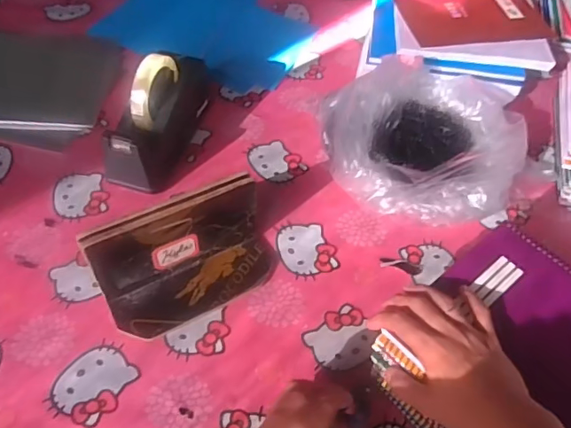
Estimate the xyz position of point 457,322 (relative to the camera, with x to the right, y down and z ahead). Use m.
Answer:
(0.152, 0.095, 0.452)

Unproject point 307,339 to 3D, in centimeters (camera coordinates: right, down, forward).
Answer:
(2.5, 14.6, 59.5)

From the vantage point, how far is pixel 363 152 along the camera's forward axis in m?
0.70

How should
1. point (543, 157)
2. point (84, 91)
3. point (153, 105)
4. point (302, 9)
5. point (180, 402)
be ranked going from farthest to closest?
point (302, 9)
point (84, 91)
point (543, 157)
point (153, 105)
point (180, 402)

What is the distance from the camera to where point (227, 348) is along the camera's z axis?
58.4 cm

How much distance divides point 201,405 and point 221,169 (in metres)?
0.34

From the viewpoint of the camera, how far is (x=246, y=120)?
32.36 inches

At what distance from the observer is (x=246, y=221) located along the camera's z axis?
2.094 ft

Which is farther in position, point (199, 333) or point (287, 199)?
point (287, 199)

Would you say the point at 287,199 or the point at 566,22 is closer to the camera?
the point at 287,199

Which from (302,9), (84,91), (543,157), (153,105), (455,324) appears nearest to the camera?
(455,324)

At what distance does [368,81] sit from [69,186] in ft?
1.50

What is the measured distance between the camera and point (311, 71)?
91.3 centimetres

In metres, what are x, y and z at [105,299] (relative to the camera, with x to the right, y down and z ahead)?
(-0.213, 0.102, 0.610)

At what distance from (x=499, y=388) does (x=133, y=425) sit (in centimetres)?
35.8

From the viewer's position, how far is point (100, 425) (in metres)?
0.53

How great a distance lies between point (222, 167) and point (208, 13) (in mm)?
420

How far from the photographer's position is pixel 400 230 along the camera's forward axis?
0.70 metres

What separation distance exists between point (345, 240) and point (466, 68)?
1.269 feet

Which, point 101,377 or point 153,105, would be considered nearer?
point 101,377

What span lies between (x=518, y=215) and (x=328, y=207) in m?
0.27

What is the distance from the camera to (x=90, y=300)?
61.1cm

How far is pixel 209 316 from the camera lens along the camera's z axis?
604 millimetres
